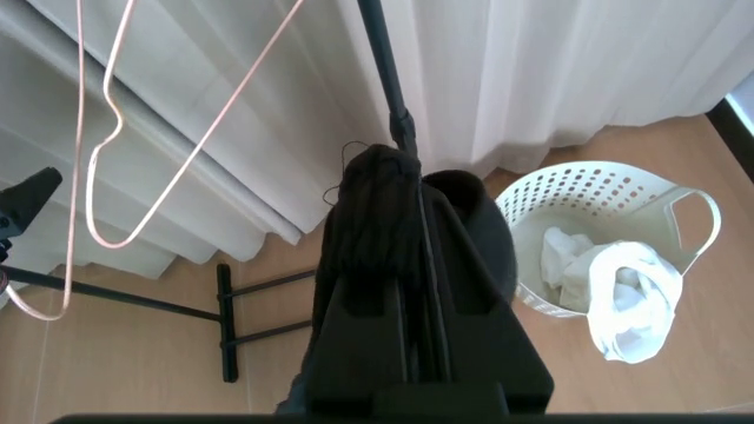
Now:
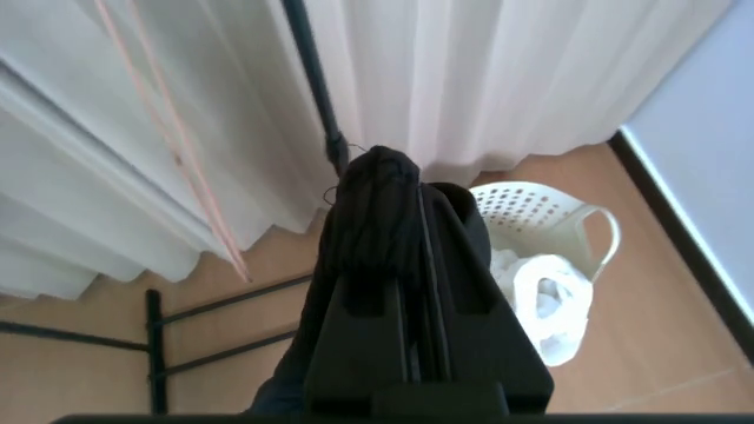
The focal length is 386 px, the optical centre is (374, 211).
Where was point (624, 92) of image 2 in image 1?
[735, 54]
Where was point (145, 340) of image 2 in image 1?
[217, 311]
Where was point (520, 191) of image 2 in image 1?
[597, 171]
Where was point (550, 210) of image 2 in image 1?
[633, 192]
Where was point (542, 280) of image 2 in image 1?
[621, 270]
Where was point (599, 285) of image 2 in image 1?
[690, 277]
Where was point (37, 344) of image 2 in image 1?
[128, 309]
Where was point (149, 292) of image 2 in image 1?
[220, 266]
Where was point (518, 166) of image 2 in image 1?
[593, 139]
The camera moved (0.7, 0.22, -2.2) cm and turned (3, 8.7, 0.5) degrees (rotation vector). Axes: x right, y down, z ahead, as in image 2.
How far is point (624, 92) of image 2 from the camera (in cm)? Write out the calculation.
Same point in image 1: (735, 54)
Lens distortion: small
With the camera's turn undone = (735, 54) rotated by (-3, -8.7, -0.5) degrees = (632, 91)
Disparity in x = 632 - 624 = 8 px, too small to triangulate
Estimated depth ~ 112.4 cm
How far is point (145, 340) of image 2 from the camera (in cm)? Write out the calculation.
Same point in image 1: (217, 311)
Lens distortion: small
With the camera's turn undone = (217, 311) rotated by (-3, -8.7, -0.5) degrees = (141, 344)
Disparity in x = 141 - 145 = -4 px, too small to triangulate
Estimated depth ~ 125.6 cm
